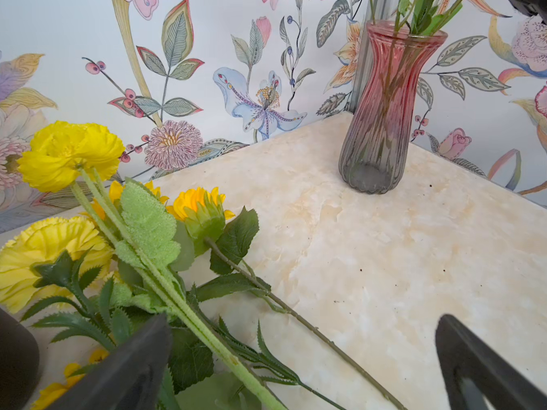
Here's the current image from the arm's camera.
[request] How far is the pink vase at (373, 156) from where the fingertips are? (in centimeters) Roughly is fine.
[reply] 32 cm.
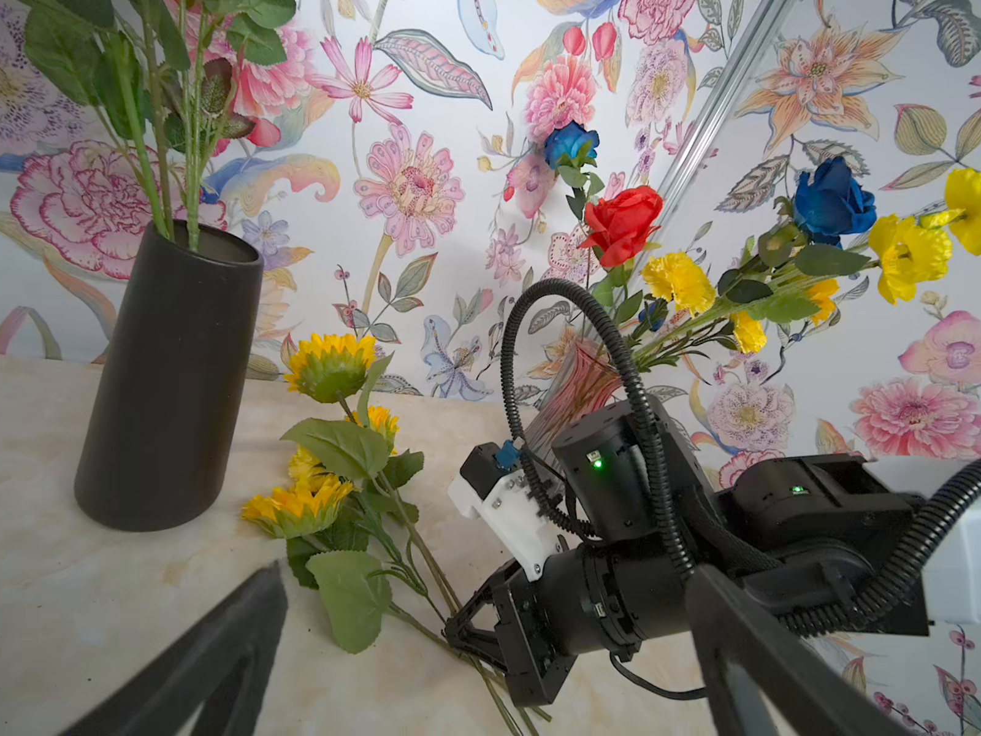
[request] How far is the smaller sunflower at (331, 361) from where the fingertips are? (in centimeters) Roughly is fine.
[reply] 35 cm.
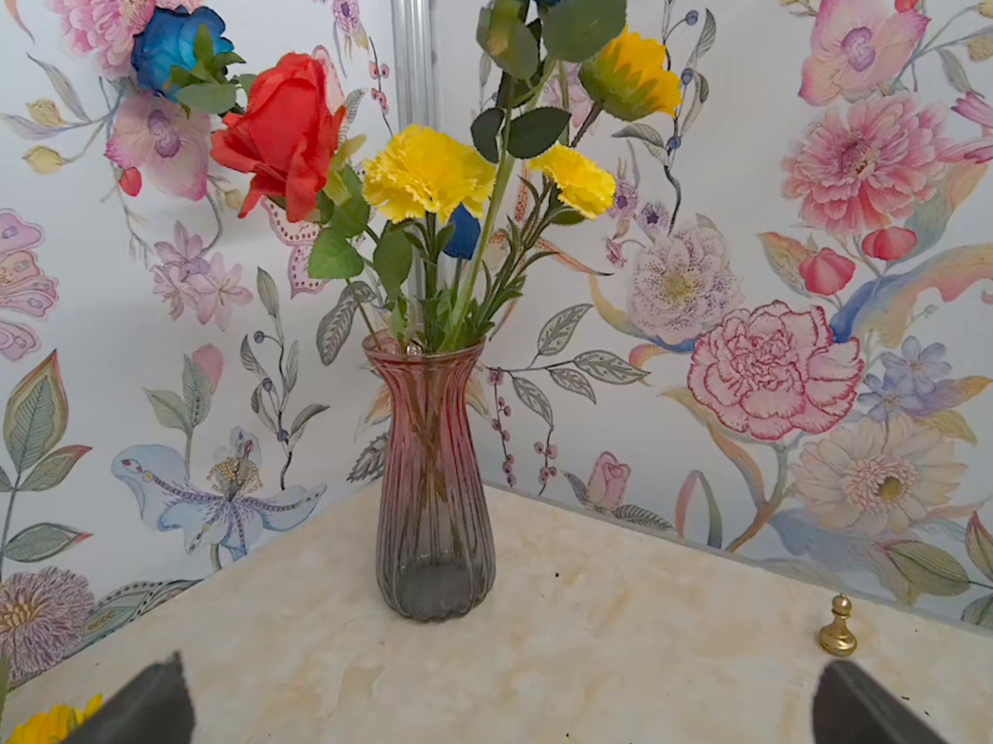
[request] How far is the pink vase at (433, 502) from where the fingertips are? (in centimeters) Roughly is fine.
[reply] 42 cm.
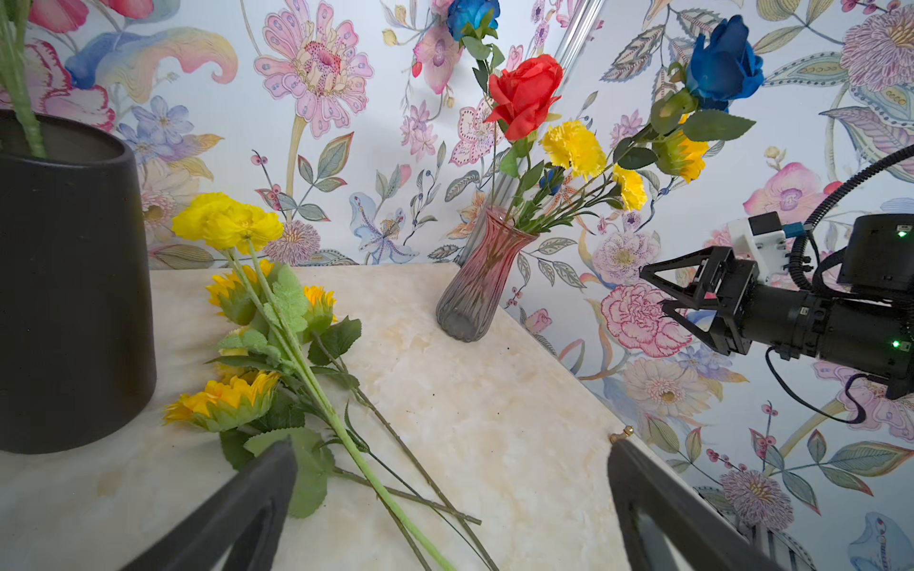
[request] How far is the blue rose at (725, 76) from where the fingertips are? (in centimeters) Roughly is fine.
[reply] 35 cm.
